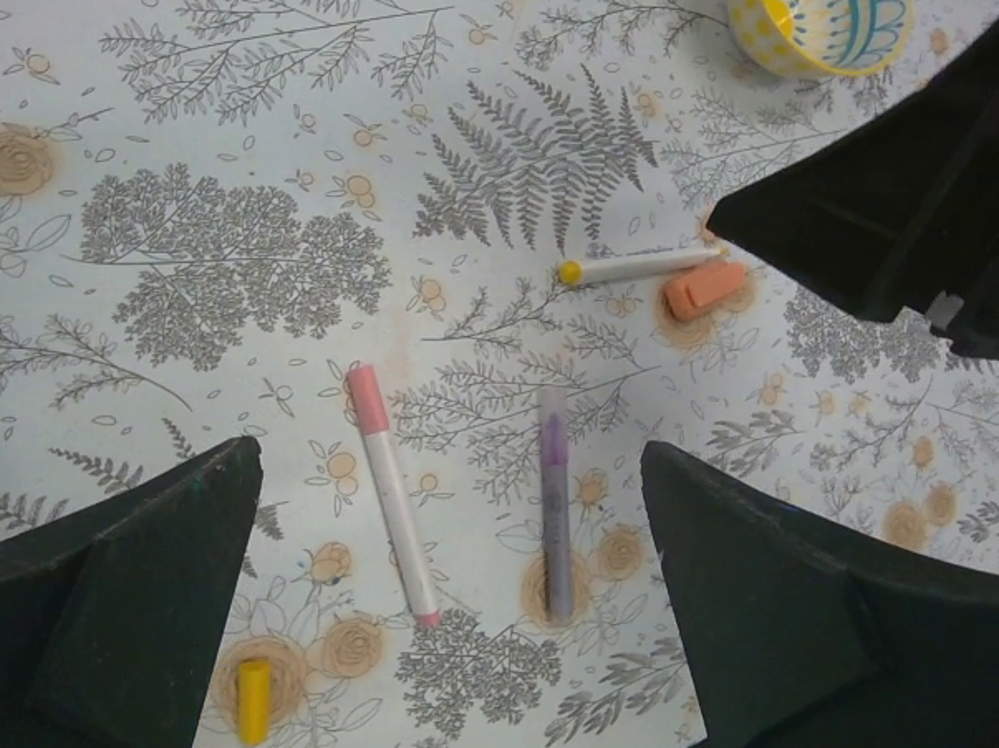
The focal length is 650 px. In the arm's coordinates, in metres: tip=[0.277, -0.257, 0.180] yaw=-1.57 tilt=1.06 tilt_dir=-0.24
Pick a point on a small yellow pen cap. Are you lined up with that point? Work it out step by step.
Small yellow pen cap: pixel (254, 674)
Spot straight below the gripper: (317, 461)
Error right in the image ≈ -0.024 m
Error up in the image ≈ -0.088 m
Image right, in the arm's axes = (cos(yaw), sin(yaw)) = (cos(-1.57), sin(-1.57)) = (0.001, -1.000)
Image up, in the arm's axes = (-sin(yaw), cos(yaw)) = (1.000, 0.001)
Move = error right × image right + error up × image up = -0.024 × (0.001, -1.000) + (-0.088) × (1.000, 0.001) = (-0.088, 0.024) m
New position = tip + move = (0.277, -0.257) + (-0.088, 0.024) = (0.189, -0.233) m
Length of the move = √((-0.088)² + 0.024²) = 0.091 m
Lined up (within 0.02 m)? 0.091 ≥ 0.02, so no
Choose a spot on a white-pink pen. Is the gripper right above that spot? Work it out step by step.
White-pink pen: pixel (371, 412)
Spot straight below the gripper: (317, 461)
Error right in the image ≈ 0.023 m
Error up in the image ≈ 0.023 m
Image right, in the arm's axes = (cos(yaw), sin(yaw)) = (cos(-1.57), sin(-1.57)) = (0.001, -1.000)
Image up, in the arm's axes = (-sin(yaw), cos(yaw)) = (1.000, 0.001)
Move = error right × image right + error up × image up = 0.023 × (0.001, -1.000) + 0.023 × (1.000, 0.001) = (0.023, -0.023) m
New position = tip + move = (0.277, -0.257) + (0.023, -0.023) = (0.300, -0.280) m
Length of the move = √(0.023² + (-0.023)²) = 0.033 m
Lined up (within 0.02 m)? 0.033 ≥ 0.02, so no
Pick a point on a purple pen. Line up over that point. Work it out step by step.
Purple pen: pixel (552, 397)
Spot straight below the gripper: (317, 461)
Error right in the image ≈ 0.120 m
Error up in the image ≈ 0.034 m
Image right, in the arm's axes = (cos(yaw), sin(yaw)) = (cos(-1.57), sin(-1.57)) = (0.001, -1.000)
Image up, in the arm's axes = (-sin(yaw), cos(yaw)) = (1.000, 0.001)
Move = error right × image right + error up × image up = 0.120 × (0.001, -1.000) + 0.034 × (1.000, 0.001) = (0.034, -0.120) m
New position = tip + move = (0.277, -0.257) + (0.034, -0.120) = (0.311, -0.377) m
Length of the move = √(0.034² + (-0.120)²) = 0.125 m
Lined up before moving (within 0.02 m)? 0.125 ≥ 0.02, so no
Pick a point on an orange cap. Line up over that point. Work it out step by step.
Orange cap: pixel (694, 293)
Spot straight below the gripper: (317, 461)
Error right in the image ≈ 0.197 m
Error up in the image ≈ 0.092 m
Image right, in the arm's axes = (cos(yaw), sin(yaw)) = (cos(-1.57), sin(-1.57)) = (0.001, -1.000)
Image up, in the arm's axes = (-sin(yaw), cos(yaw)) = (1.000, 0.001)
Move = error right × image right + error up × image up = 0.197 × (0.001, -1.000) + 0.092 × (1.000, 0.001) = (0.092, -0.197) m
New position = tip + move = (0.277, -0.257) + (0.092, -0.197) = (0.369, -0.454) m
Length of the move = √(0.092² + (-0.197)²) = 0.217 m
Lined up before moving (within 0.02 m)? 0.217 ≥ 0.02, so no
